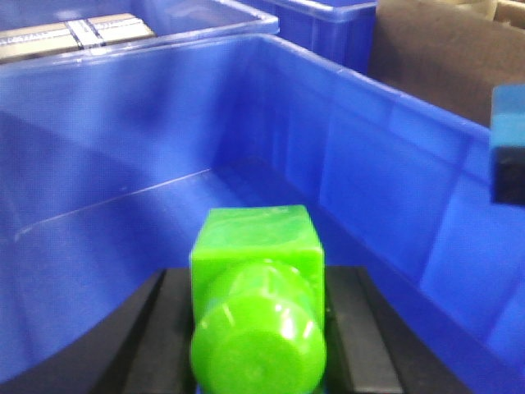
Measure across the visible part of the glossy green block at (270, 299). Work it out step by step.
True span ≈ 3.0 cm
Edges: (192, 299), (324, 299)
Span in pixels = 324 - 192 = 132 px
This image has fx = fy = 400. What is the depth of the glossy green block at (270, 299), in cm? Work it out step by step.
Distance from the camera = focal length * true span / span in pixels = 400 * 3.0 / 132 = 9.1 cm
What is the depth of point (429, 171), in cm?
30.6
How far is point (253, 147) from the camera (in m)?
0.526
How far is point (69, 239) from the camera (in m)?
0.409
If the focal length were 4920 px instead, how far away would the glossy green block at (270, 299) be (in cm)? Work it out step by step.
Distance from the camera = focal length * true span / span in pixels = 4920 * 3.0 / 132 = 111.8 cm
